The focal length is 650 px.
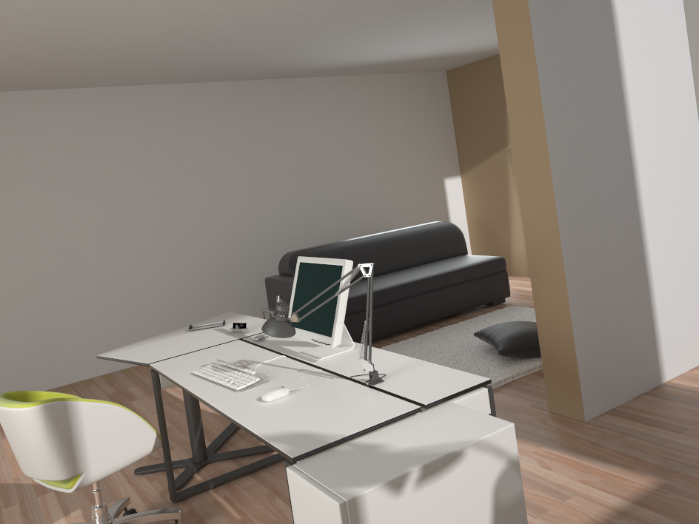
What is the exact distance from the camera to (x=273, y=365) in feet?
9.75

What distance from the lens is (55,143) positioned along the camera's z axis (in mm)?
5801

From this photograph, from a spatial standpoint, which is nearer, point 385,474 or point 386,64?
point 385,474

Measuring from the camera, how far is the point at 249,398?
257 centimetres

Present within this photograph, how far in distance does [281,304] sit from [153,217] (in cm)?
401

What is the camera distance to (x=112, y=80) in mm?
5721

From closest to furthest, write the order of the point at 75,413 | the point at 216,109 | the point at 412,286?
the point at 75,413, the point at 412,286, the point at 216,109

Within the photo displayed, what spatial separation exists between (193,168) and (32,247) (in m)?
1.62

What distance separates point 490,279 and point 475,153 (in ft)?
7.16

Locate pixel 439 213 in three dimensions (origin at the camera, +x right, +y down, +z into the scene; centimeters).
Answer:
(113, -61, 812)

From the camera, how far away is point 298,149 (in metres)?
7.06

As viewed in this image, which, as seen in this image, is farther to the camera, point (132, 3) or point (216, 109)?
point (216, 109)

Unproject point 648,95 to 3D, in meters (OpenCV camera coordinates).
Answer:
(1.81, -1.00, 3.83)

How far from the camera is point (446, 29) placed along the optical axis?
553 centimetres

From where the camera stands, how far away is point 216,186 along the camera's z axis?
260 inches

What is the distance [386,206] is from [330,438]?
577cm

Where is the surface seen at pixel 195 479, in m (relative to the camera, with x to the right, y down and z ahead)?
(-0.82, 1.15, 3.63)

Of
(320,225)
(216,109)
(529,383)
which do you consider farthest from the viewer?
(320,225)

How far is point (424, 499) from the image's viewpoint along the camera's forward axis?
1852mm

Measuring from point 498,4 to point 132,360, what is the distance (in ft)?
8.97

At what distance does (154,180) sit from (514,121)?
3.91 meters

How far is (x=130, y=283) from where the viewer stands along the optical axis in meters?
6.21
